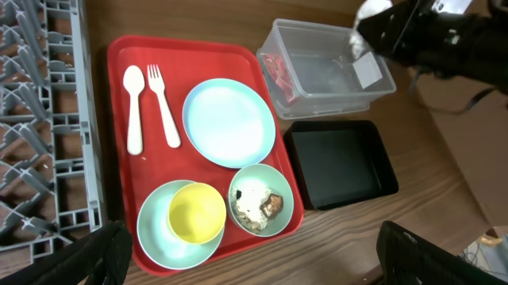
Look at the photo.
Prompt: If a label said the plate at pixel (228,118) is longer than the yellow cup, would the label be inaccurate? Return JSON.
Response: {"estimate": "no"}

Prompt: Could a hand that only just wraps around the plate at pixel (228,118) manage to wrap around the yellow cup? Return JSON.
Response: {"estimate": "yes"}

